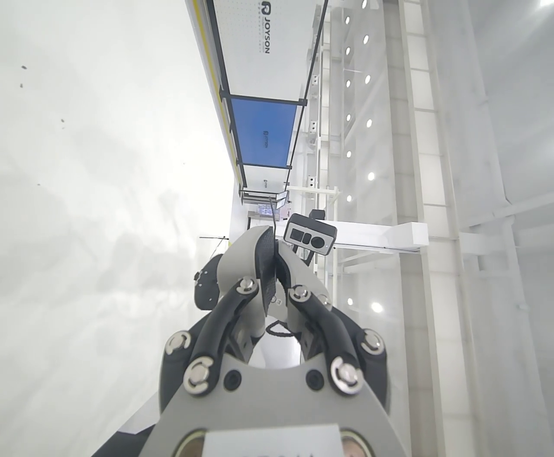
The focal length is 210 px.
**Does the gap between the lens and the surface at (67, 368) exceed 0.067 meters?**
yes

